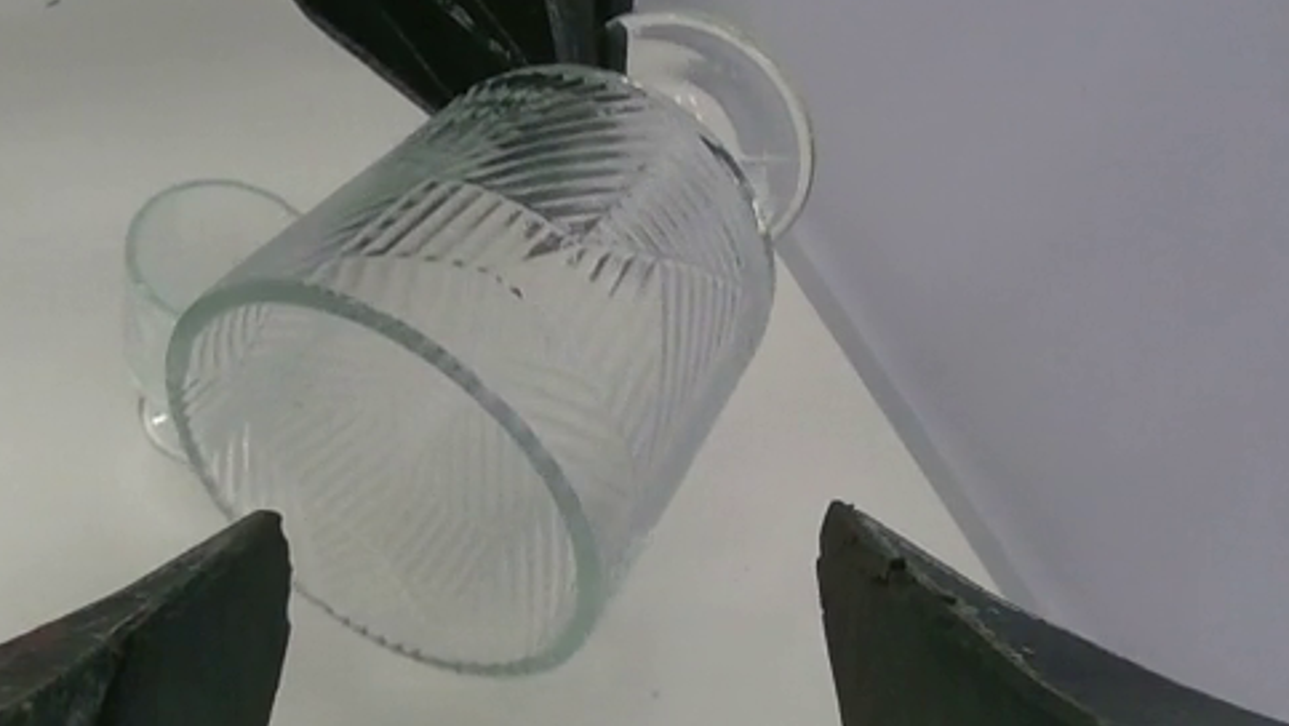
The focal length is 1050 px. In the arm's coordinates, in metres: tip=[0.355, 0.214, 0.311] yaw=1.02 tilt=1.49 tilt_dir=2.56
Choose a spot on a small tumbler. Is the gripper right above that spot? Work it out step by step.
Small tumbler: pixel (473, 364)
Spot straight below the gripper: (558, 540)
Offset right in the picture ~ -0.021 m
Offset up in the picture ~ 0.008 m
Picture right, in the arm's axes = (cos(yaw), sin(yaw)) = (cos(1.02), sin(1.02)) = (0.523, 0.852)
Picture up, in the arm's axes = (-sin(yaw), cos(yaw)) = (-0.852, 0.523)
Move = offset right * picture right + offset up * picture up = -0.021 * (0.523, 0.852) + 0.008 * (-0.852, 0.523) = (-0.018, -0.014) m
Goal = tip + move = (0.355, 0.214) + (-0.018, -0.014) = (0.337, 0.200) m
Length of the move = sqrt((-0.018)**2 + (-0.014)**2) = 0.023 m
Lined up (within 0.02 m)? 0.023 >= 0.02, so no
